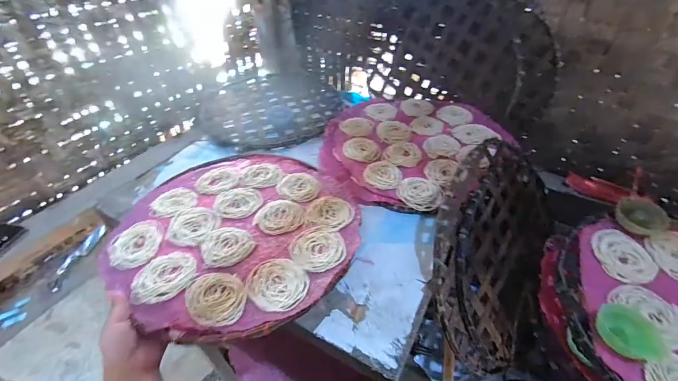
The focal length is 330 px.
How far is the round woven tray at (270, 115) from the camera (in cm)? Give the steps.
Edges: (200, 125), (342, 99)
Real span ≈ 37.2 cm
Apparent span = √((342 - 200)² + (125 - 99)²) = 144 px
Distance = focal length × real span / apparent span = 330 × 37.2 / 144 = 85.3 cm
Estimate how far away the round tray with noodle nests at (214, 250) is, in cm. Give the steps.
Edges: (104, 246), (359, 245)
Real span ≈ 42.3 cm
Apparent span = √((359 - 104)² + (246 - 245)²) = 255 px
Distance = focal length × real span / apparent span = 330 × 42.3 / 255 = 54.7 cm
